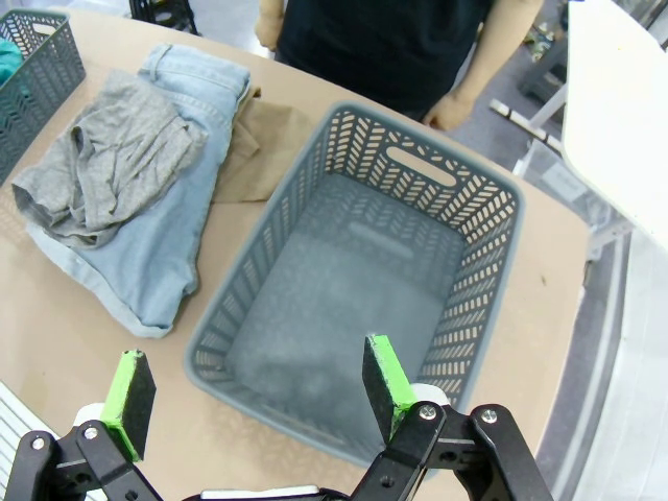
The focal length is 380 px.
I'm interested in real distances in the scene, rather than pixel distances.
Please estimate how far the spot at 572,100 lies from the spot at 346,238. 58.6 centimeters
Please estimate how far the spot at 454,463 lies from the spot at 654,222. 75.7 centimeters
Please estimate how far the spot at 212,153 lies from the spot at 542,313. 43.0 centimeters
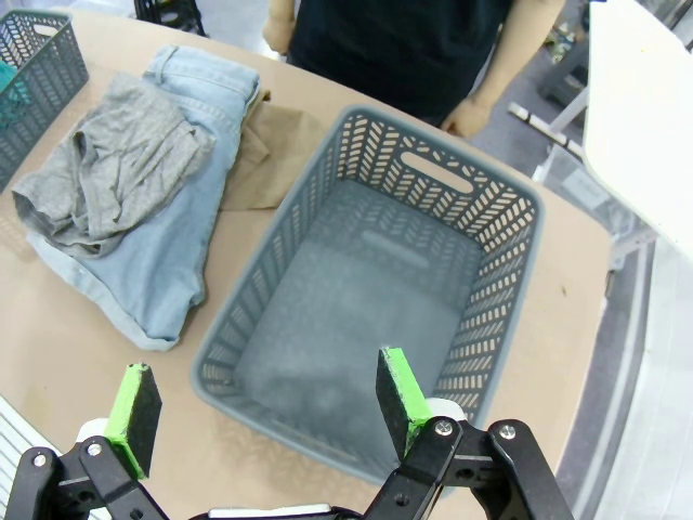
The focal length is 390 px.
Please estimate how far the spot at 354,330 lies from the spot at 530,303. 20.5 centimeters
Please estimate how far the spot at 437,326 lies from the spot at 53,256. 41.6 centimeters
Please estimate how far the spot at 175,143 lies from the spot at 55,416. 35.4 centimeters
